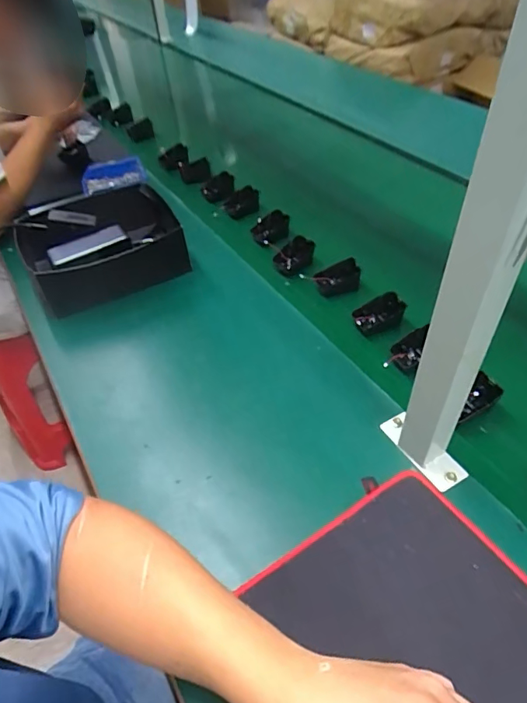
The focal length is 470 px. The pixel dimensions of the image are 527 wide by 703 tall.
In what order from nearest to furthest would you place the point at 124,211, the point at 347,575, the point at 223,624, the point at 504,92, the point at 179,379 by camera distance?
1. the point at 504,92
2. the point at 223,624
3. the point at 347,575
4. the point at 179,379
5. the point at 124,211

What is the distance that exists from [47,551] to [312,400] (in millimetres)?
354

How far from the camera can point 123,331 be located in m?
0.69

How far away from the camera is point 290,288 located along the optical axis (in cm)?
74.5

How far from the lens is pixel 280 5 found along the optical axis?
1876mm

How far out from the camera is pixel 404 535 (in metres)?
0.47

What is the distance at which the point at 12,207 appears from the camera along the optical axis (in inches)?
28.68

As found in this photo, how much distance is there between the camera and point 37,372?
1347 mm

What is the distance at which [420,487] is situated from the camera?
1.614 feet

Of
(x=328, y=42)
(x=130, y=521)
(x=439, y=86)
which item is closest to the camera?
(x=130, y=521)

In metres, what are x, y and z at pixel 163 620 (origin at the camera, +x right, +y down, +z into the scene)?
(-0.068, 0.184, 0.324)

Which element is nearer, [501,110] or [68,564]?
[501,110]

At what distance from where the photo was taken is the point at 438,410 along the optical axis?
44.8 cm

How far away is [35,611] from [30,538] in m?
0.06

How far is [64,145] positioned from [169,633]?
0.89 meters

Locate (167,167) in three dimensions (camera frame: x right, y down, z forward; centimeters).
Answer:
(-20.2, -38.6, 99.5)

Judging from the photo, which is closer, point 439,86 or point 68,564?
point 68,564

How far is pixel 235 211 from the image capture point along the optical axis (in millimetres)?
880

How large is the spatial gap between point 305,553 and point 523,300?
0.63 metres

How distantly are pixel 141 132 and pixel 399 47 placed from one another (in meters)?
1.29

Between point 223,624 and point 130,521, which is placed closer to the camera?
point 223,624

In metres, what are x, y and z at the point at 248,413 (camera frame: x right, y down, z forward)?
(-0.019, 0.077, 0.592)

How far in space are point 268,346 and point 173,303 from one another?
162mm
